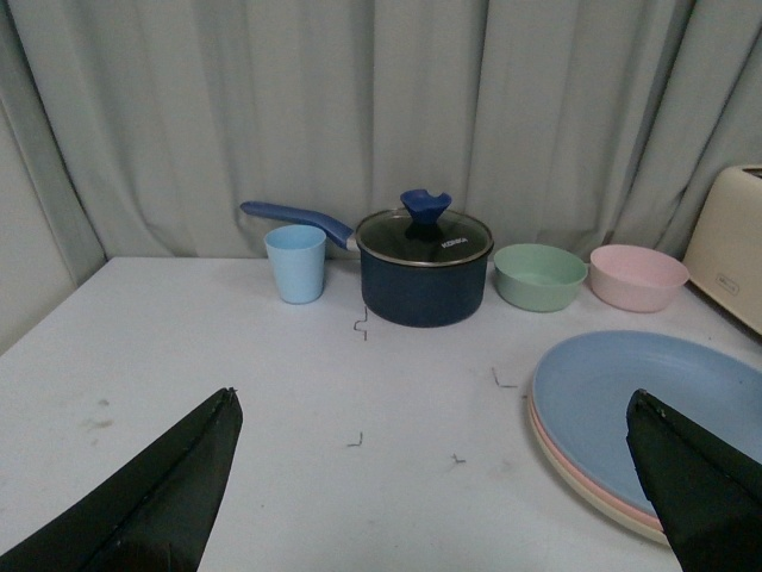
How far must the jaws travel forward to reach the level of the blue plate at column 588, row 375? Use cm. 30.0 cm along the approach axis.
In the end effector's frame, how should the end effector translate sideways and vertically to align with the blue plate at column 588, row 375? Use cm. It's 20.5 cm to the right and 24.7 cm down.
